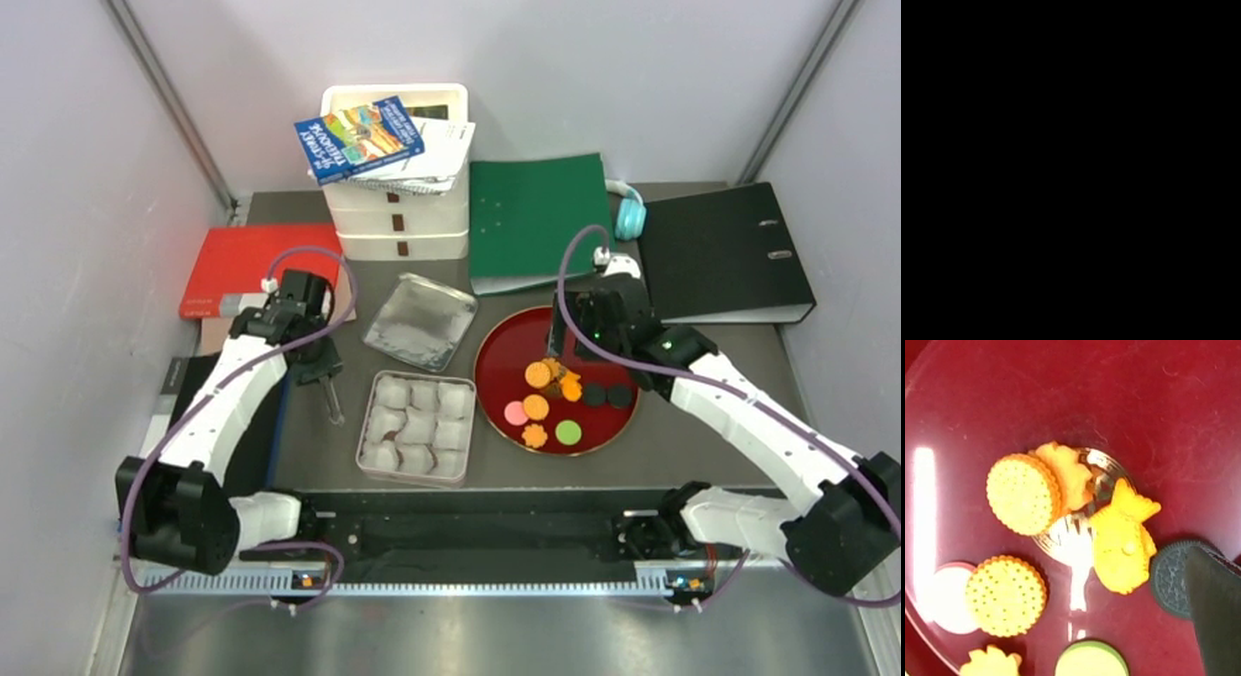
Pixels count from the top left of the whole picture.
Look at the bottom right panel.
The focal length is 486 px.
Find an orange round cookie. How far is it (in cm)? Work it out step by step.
Pixel: (1024, 493)
Edges: (995, 465), (1052, 522)
Apparent size = sqrt((1052 - 995)**2 + (522 - 465)**2) = 81 px
Physical size ~ 4.8 cm
Depth = focal length * physical size / apparent size = 486 * 4.8 / 81 = 28.8 cm
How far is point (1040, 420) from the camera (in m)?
0.293
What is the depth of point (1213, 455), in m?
0.271
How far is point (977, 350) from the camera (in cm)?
29.8
